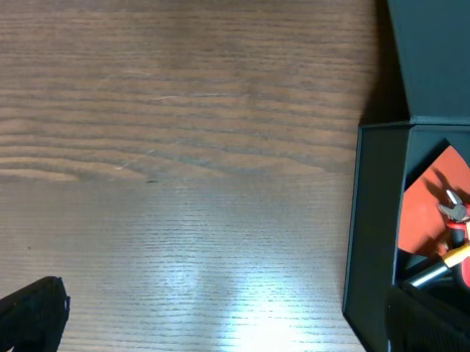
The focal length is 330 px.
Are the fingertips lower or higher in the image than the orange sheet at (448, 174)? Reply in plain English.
In the image, the fingertips appear lower than the orange sheet at (448, 174).

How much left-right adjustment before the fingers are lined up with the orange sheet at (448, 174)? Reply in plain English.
The lateral move that lines the hand up with the orange sheet is 192 millimeters right.

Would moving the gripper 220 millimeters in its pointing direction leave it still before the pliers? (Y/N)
N

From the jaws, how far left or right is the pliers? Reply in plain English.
The off-center distance of the pliers from the gripper centerline is 191 millimeters right.

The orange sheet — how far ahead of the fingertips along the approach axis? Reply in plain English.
For the fingertips to be even with the orange sheet, the arm must advance 185 millimeters.

